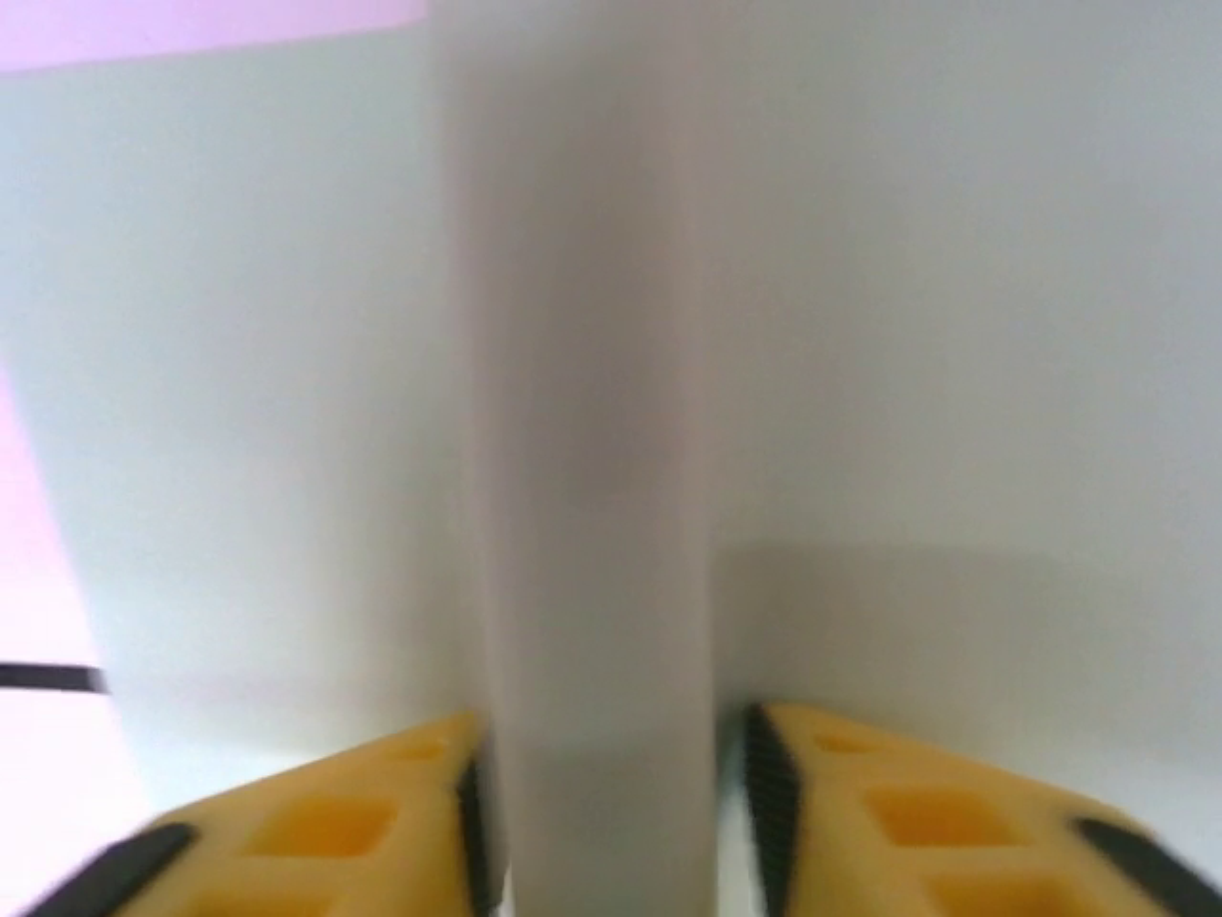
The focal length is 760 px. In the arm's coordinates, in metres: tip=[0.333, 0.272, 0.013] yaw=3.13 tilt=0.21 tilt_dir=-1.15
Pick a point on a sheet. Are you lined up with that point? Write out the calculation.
Sheet: pixel (917, 344)
Spot straight below the gripper: (627, 745)
Error right in the picture: about 0.030 m
Error up in the picture: about 0.049 m
Picture right, in the arm's axes = (cos(yaw), sin(yaw)) = (cos(3.13), sin(3.13)) = (-1.000, 0.012)
Picture up, in the arm's axes = (-sin(yaw), cos(yaw)) = (-0.012, -1.000)
Move = error right * picture right + error up * picture up = 0.030 * (-1.000, 0.012) + 0.049 * (-0.012, -1.000) = (-0.031, -0.049) m
Goal = tip + move = (0.333, 0.272) + (-0.031, -0.049) = (0.302, 0.223) m
Length of the move = sqrt((-0.031)^2 + (-0.049)^2) = 0.058 m
Lined up (within 0.02 m)? 0.058 >= 0.02, so no
